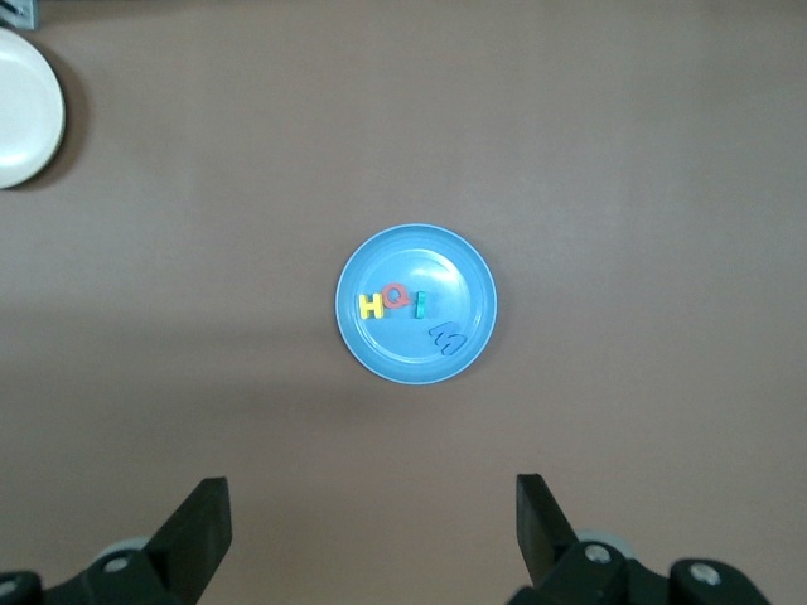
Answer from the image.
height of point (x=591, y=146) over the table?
Point (x=591, y=146) is 0.0 cm above the table.
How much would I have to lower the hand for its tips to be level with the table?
The tool tip's height over the table is 46.0 cm.
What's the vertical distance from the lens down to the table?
The lens's height over the table is 61.9 cm.
